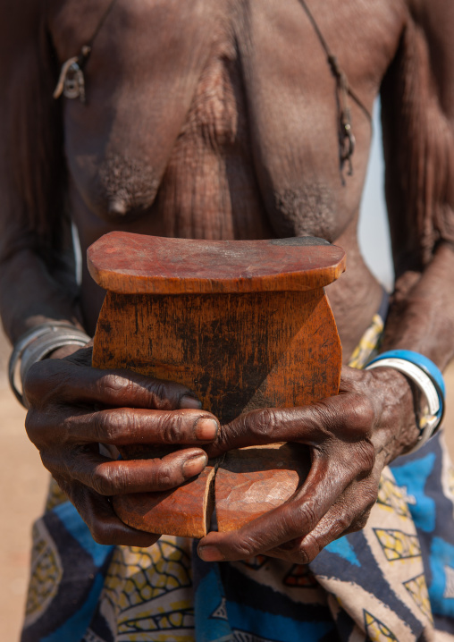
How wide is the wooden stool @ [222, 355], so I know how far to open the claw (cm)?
15.5 cm.
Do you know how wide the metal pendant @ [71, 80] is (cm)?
1.8 cm.
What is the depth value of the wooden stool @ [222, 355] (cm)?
49.9 cm.
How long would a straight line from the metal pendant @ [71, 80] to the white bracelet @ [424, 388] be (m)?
0.323 m.
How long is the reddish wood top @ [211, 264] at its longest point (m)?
0.132 m.
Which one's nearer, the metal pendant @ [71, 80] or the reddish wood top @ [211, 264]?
The reddish wood top.
